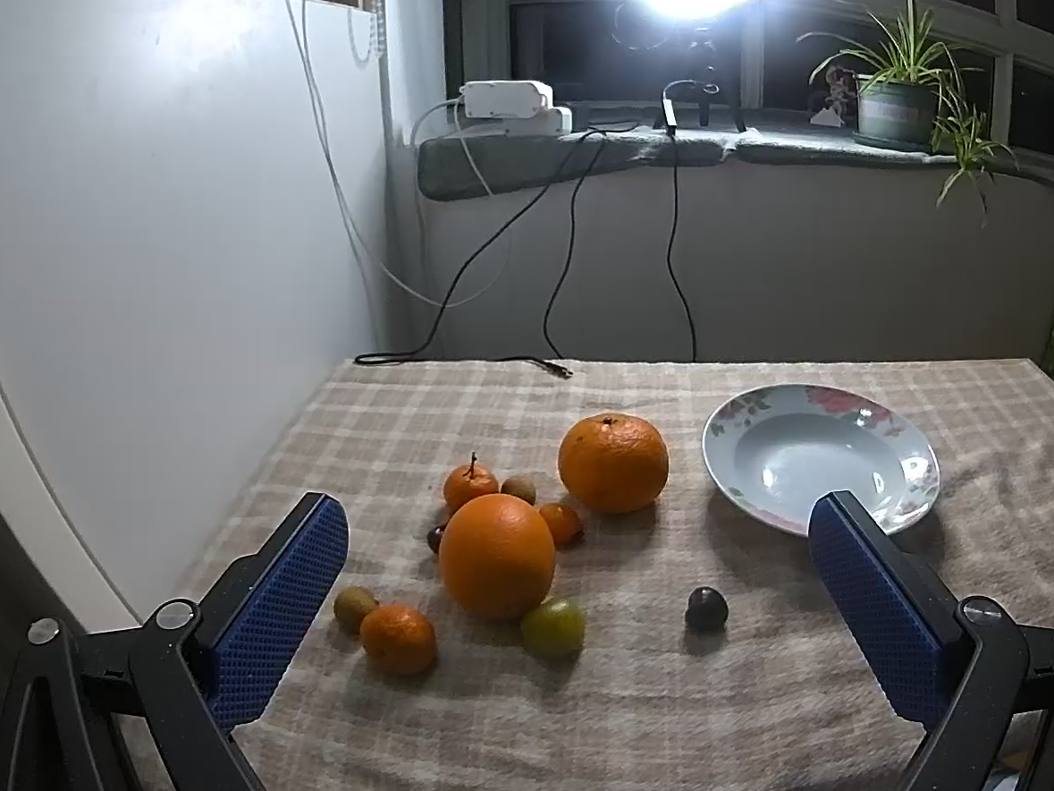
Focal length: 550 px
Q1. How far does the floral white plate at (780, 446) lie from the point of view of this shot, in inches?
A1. 16.0 in

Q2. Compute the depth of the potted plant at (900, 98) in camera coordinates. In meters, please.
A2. 0.689 m

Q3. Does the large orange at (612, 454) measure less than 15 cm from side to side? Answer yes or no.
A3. yes

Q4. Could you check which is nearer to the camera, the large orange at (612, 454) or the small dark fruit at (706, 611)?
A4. the small dark fruit

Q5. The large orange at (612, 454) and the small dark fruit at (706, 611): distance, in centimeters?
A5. 11.6 cm

